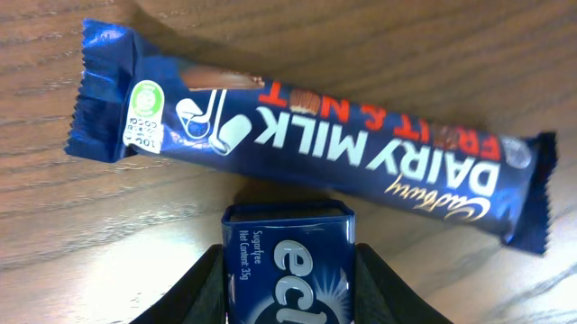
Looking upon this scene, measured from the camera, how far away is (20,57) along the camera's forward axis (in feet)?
0.299

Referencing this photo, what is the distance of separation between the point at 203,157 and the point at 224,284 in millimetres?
39

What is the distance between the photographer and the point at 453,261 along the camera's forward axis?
0.111 metres

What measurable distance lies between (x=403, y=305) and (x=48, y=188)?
0.112 metres

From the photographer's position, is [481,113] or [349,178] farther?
[481,113]

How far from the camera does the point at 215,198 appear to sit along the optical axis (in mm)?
101

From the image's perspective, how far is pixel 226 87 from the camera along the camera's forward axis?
79 mm

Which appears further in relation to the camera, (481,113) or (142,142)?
(481,113)

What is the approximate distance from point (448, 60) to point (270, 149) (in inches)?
2.82

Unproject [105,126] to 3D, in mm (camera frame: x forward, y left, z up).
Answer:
(80, 50, 9)

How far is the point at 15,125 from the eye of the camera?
3.69 inches

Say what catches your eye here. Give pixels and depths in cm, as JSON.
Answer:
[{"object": "blue Dairy Milk bar", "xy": [325, 148], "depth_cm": 8.1}, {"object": "blue Eclipse mint tin", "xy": [290, 261], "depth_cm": 8.0}]

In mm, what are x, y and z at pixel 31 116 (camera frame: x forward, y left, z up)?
(94, 82, 14)

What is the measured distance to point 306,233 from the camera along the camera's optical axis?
8.0 cm

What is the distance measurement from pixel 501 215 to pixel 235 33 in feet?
0.329

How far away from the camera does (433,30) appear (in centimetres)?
9.9

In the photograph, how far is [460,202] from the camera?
0.086 meters
